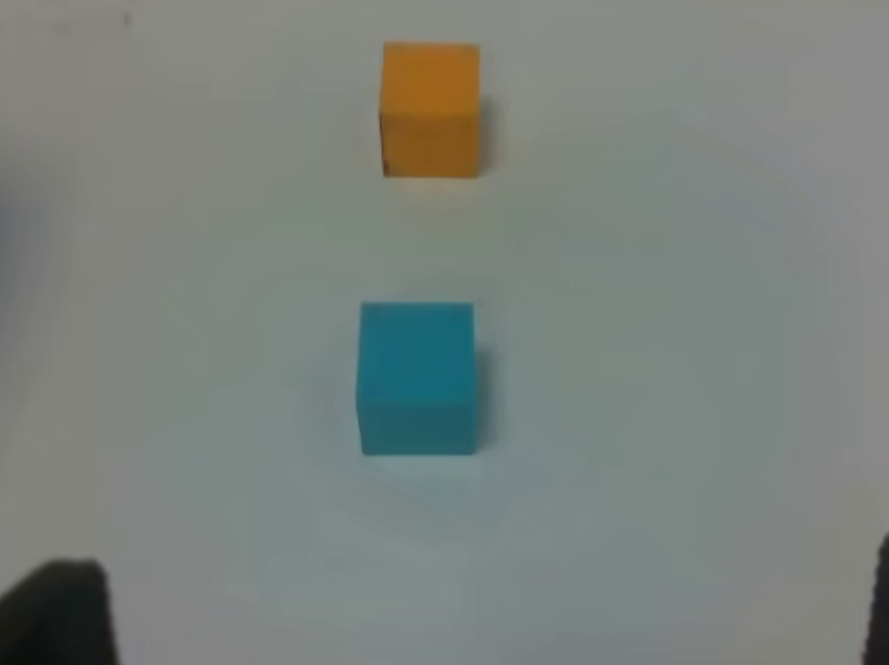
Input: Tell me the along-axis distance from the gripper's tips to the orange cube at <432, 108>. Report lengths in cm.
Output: 35 cm
